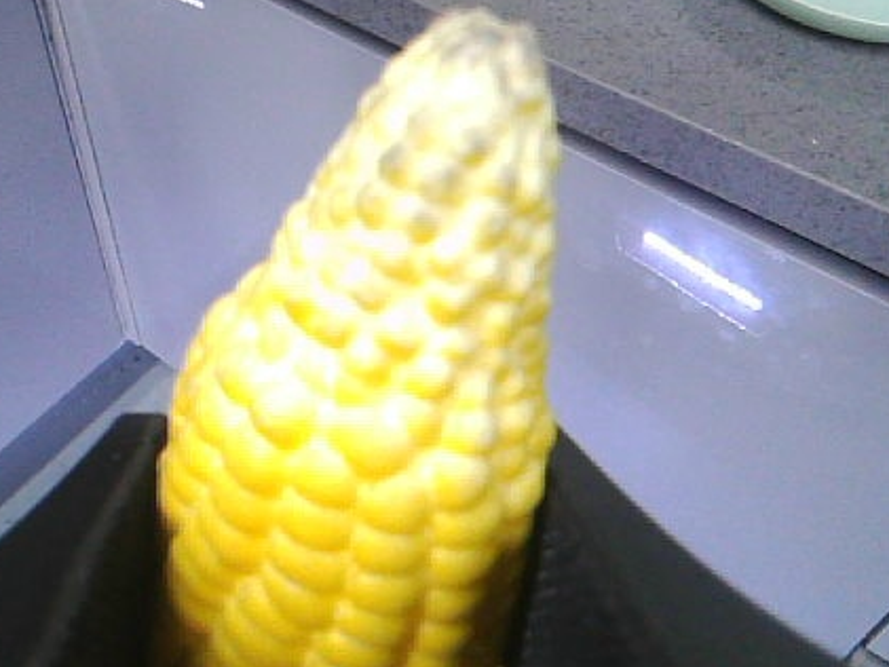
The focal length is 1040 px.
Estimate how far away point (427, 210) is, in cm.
8.9
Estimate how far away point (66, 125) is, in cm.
107.5
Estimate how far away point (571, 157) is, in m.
0.647
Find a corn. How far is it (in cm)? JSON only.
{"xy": [366, 427], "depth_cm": 9.1}
